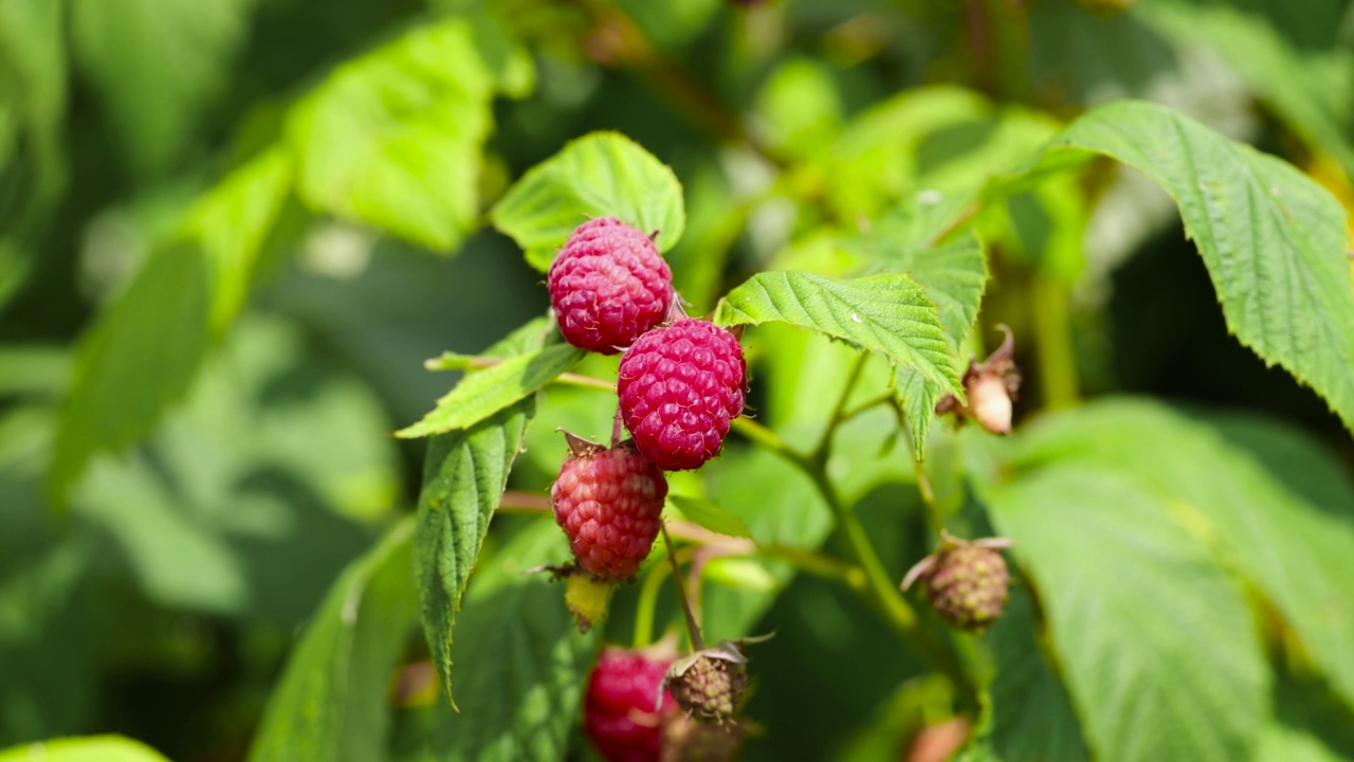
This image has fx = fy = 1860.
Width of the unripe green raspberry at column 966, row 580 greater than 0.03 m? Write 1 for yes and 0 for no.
0
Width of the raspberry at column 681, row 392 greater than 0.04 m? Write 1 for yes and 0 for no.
0
